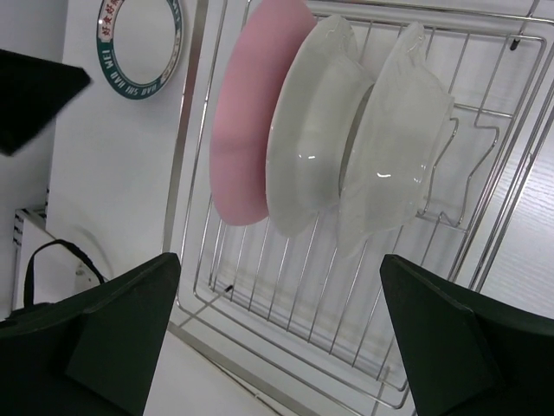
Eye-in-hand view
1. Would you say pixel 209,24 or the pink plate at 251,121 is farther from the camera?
Pixel 209,24 is further.
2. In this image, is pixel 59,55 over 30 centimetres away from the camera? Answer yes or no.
Yes
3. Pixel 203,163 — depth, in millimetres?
It's roughly 481 millimetres from the lens.
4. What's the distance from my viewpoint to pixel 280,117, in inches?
It's 8.4 inches away.
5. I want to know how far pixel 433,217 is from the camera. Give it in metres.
0.350 metres.
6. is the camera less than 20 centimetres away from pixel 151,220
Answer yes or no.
No
